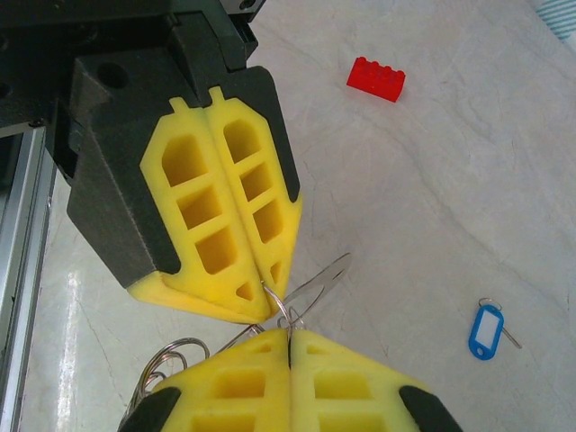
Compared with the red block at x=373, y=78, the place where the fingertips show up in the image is lower.
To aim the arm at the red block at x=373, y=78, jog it 10.1 cm right and 3.6 cm up.
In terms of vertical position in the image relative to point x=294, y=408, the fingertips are further up.
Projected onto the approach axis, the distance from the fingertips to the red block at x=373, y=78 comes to 37.6 cm.
